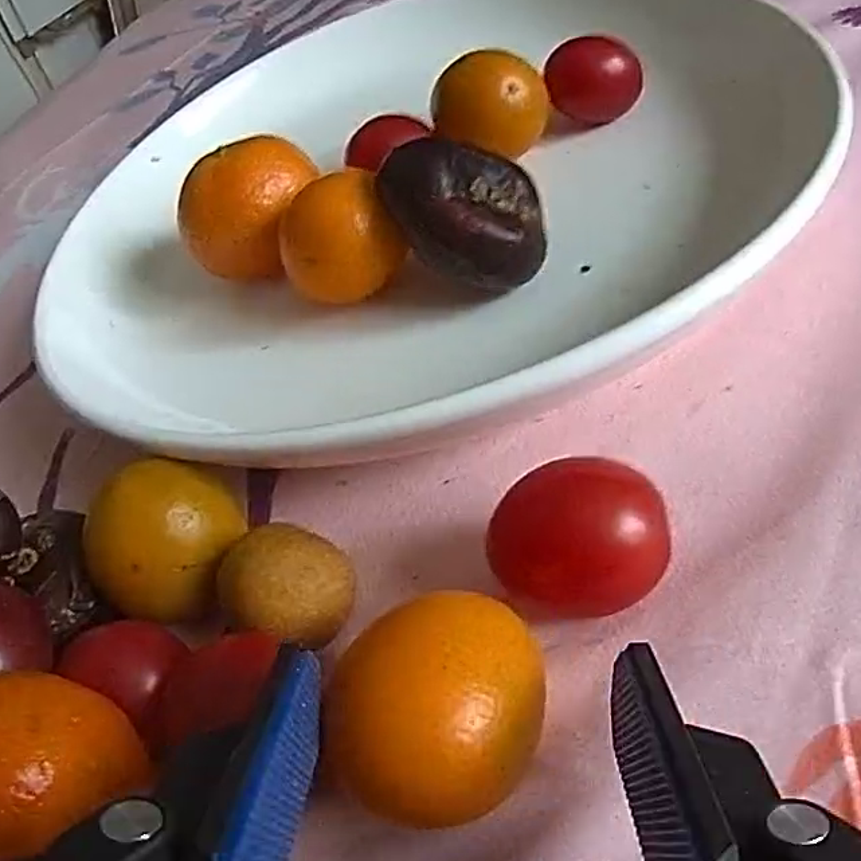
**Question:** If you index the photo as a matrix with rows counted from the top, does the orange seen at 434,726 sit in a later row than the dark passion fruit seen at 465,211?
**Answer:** yes

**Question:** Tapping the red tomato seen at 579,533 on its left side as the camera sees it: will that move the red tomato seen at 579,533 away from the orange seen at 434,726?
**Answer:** yes

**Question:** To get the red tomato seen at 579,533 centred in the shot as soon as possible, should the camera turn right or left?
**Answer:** right

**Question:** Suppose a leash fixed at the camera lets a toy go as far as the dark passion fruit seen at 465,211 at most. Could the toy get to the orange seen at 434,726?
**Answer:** yes

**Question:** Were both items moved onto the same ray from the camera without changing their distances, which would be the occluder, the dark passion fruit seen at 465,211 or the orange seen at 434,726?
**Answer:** the orange

